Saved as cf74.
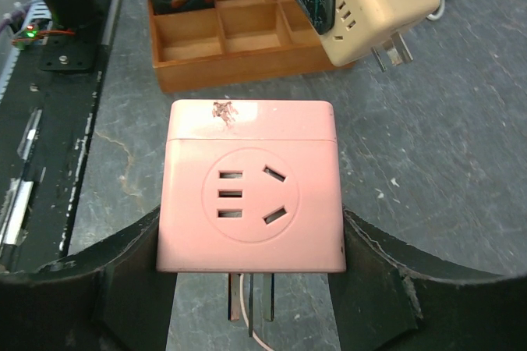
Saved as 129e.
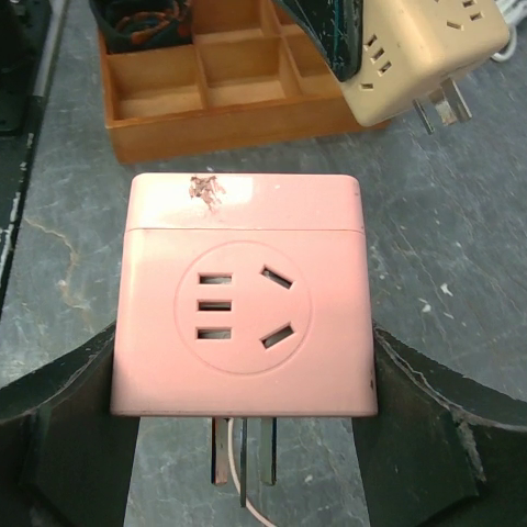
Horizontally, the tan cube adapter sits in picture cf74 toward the right.
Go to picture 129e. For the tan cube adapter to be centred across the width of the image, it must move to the left.
